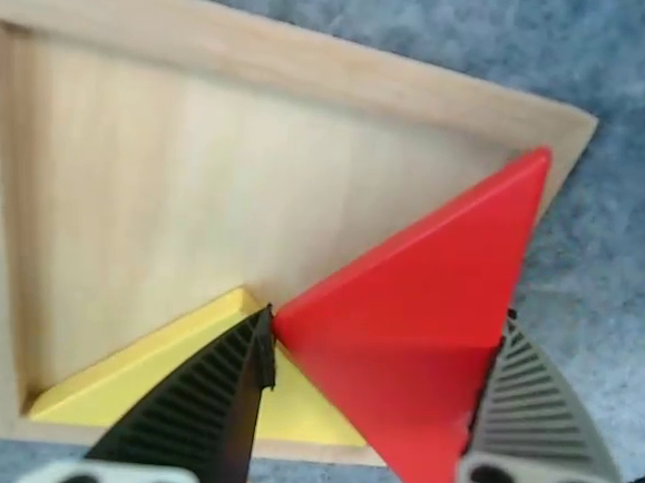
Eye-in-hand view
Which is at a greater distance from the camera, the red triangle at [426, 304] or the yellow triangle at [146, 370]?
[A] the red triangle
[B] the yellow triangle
B
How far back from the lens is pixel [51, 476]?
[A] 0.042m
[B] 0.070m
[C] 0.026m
B
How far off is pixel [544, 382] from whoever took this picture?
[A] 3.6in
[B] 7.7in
A
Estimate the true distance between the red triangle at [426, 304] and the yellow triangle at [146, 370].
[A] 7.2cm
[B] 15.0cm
A
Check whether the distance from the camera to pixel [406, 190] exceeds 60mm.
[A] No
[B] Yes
B
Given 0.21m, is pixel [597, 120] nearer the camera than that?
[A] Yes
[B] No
A
